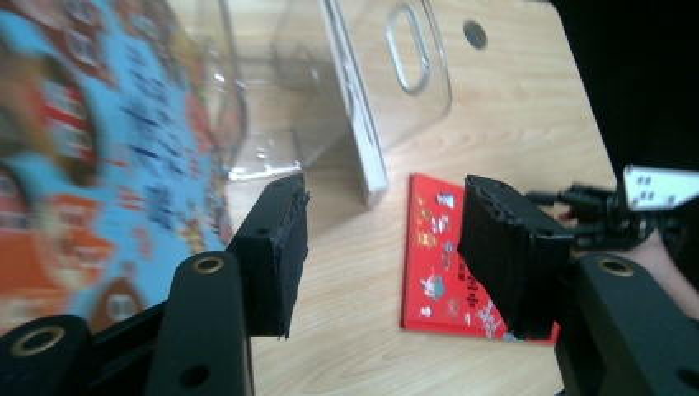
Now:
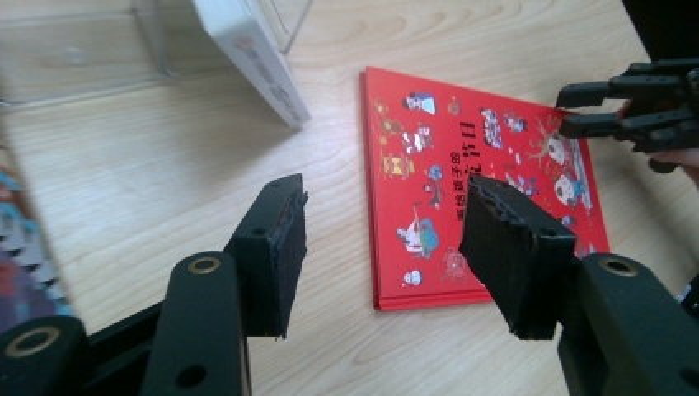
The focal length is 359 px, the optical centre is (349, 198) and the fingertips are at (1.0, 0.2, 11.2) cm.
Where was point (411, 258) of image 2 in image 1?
[426, 299]
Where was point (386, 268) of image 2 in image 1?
[410, 302]
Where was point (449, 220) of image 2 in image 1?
[453, 278]
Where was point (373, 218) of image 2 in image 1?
[406, 270]
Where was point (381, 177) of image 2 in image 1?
[415, 245]
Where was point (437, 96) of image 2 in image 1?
[456, 195]
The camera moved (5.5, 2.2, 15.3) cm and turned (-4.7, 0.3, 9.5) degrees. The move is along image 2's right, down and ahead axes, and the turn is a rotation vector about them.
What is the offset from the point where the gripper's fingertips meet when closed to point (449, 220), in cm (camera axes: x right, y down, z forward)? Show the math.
Same point in image 1: (453, 278)
Lens distortion: small, but there's too little parallax to triangulate reliably
Depth by eye ≈ 26.4 cm
Right of the camera = (x - centre x) · depth / focal length = (449 - 349) · 26.4 / 359 = 7.4 cm
Down from the camera = (y - centre y) · depth / focal length = (220 - 198) · 26.4 / 359 = 1.6 cm
From the fingertips = (right, down, depth) - fingertips = (7.4, 1.6, 26.4) - (1.0, 0.2, 11.2) = (6.4, 1.4, 15.2) cm
Between the fingers? no
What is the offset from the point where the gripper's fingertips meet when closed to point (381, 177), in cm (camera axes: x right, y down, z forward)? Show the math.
Same point in image 1: (415, 245)
Lens distortion: small
With the camera's turn undone = (415, 245) rotated by (4.7, -0.3, -9.5) degrees = (417, 204)
Shift in x = 417 - 381 = 36 px
Pixels from centre = 417 - 349 = 68 px
Depth = (focal length · move right - pixels from centre · move ahead) / shift = (359 · 5.5 - 68 · 15.3) / 36 = (1974.5 - 1040.4) / 36 = 934.1 / 36 = 25.9 cm
Right of the camera = (x - centre x) · depth / focal length = (381 - 349) · 25.9 / 359 = 2.3 cm
Down from the camera = (y - centre y) · depth / focal length = (177 - 198) · 25.9 / 359 = -1.5 cm
From the fingertips = (right, down, depth) - fingertips = (2.3, -1.5, 25.9) - (1.0, 0.2, 11.2) = (1.3, -1.7, 14.7) cm
Between the fingers? no
